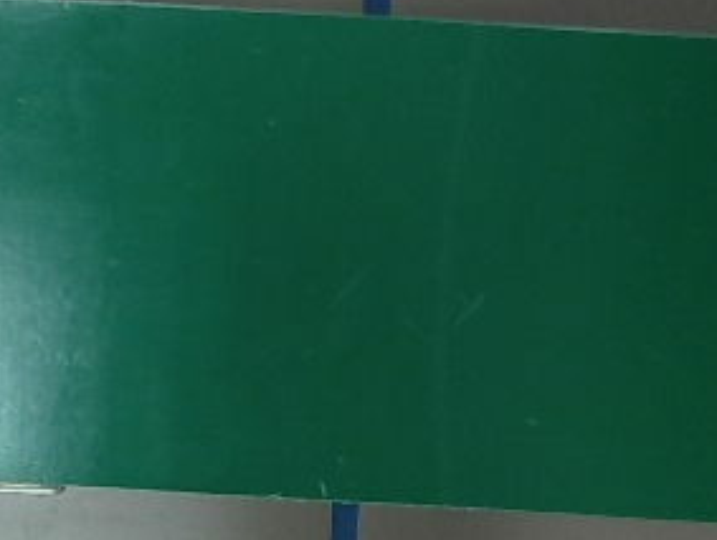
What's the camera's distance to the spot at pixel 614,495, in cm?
Its depth is about 38 cm.
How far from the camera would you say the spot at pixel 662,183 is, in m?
I'd estimate 0.37 m.
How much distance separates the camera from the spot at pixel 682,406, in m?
The camera is 0.38 m from the spot at pixel 682,406.
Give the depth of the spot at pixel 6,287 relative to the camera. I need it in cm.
Depth: 35 cm.
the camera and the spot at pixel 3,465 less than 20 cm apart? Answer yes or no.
No
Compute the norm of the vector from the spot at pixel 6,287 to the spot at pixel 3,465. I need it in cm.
The distance is about 6 cm.
